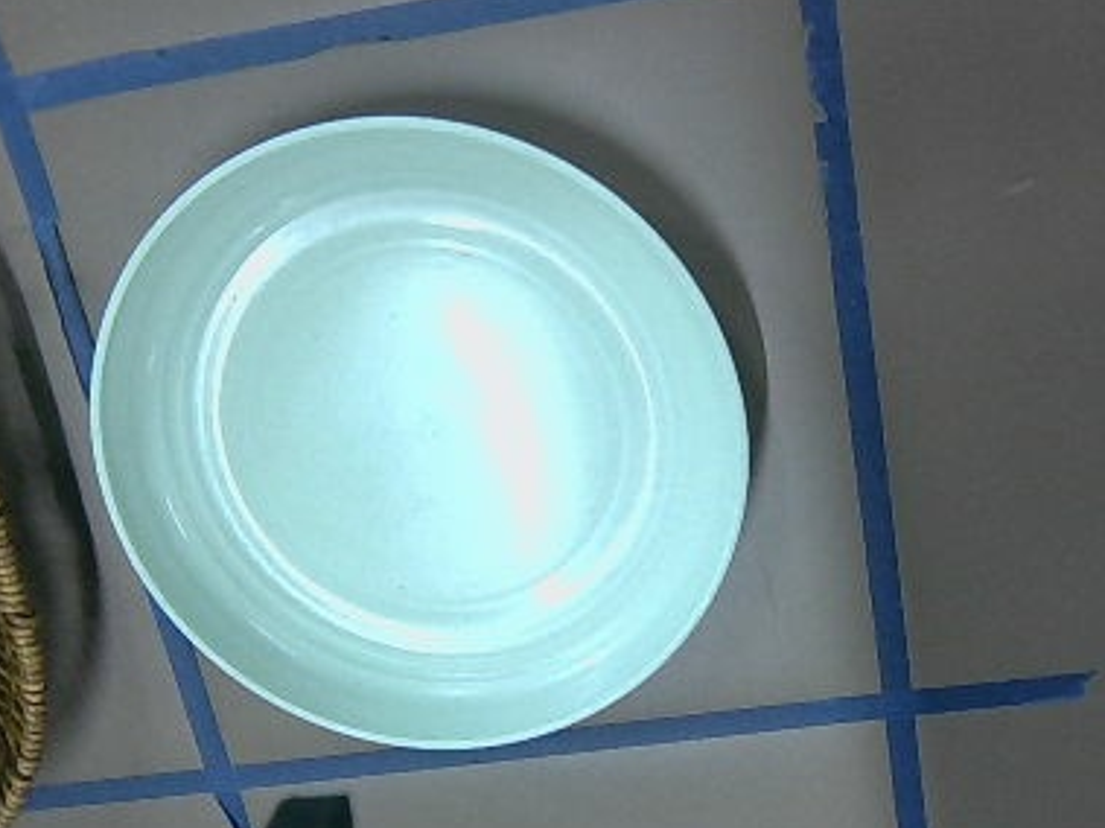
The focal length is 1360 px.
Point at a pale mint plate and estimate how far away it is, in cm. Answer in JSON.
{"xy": [418, 415], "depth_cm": 41.9}
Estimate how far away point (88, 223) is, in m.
0.412
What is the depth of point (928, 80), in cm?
38.0
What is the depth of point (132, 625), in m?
0.462
